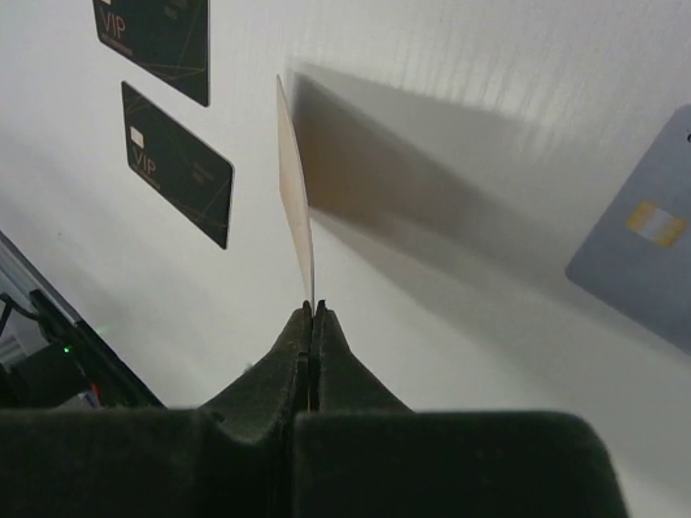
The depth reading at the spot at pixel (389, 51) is 0.147 m.
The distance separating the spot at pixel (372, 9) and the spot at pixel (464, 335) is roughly 0.110 m.
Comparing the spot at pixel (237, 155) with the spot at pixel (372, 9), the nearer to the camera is the spot at pixel (372, 9).
